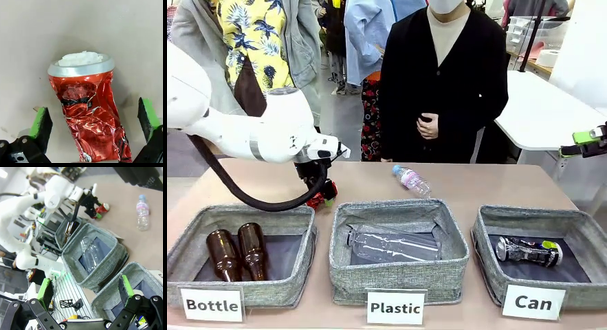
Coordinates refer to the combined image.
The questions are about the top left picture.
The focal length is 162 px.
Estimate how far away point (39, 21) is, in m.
0.14
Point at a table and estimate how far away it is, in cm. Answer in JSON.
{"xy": [10, 21], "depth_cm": 13.5}
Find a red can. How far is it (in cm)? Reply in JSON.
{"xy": [84, 106], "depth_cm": 11.5}
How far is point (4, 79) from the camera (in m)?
0.15
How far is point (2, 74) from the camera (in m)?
0.15
